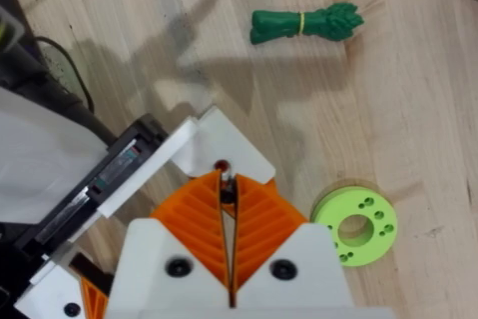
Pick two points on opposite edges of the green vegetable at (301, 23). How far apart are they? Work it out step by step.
True size ≈ 9.9 cm
Edges: (252, 25), (364, 21)
Apparent size = √((364 - 252)² + (25 - 21)²) = 112 px
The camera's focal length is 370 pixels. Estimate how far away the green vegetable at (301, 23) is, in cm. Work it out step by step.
Distance from the camera = focal length · true size / apparent size = 370 · 9.9 / 112 = 32.7 cm
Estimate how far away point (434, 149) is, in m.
0.381
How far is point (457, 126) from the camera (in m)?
0.374
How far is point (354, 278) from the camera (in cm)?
42.4
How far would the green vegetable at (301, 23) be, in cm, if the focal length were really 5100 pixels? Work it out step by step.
Distance from the camera = focal length · true size / apparent size = 5100 · 9.9 / 112 = 450.8 cm
